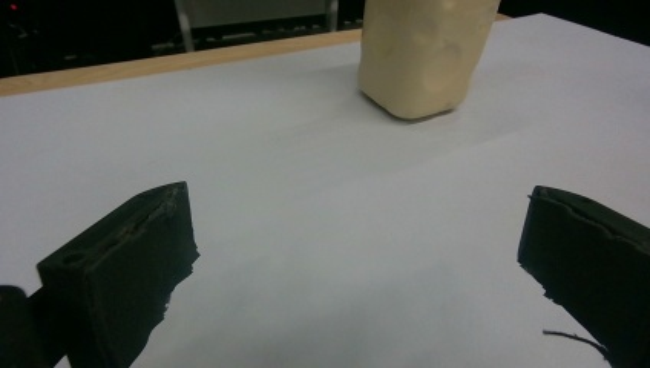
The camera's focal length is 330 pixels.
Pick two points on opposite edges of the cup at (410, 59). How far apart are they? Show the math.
True span ≈ 9.9 cm
Endpoints: (361, 59), (479, 59)
Apparent span = 479 − 361 = 118 px
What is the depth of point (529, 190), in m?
0.24
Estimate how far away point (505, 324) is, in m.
0.16
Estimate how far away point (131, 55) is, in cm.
145.6
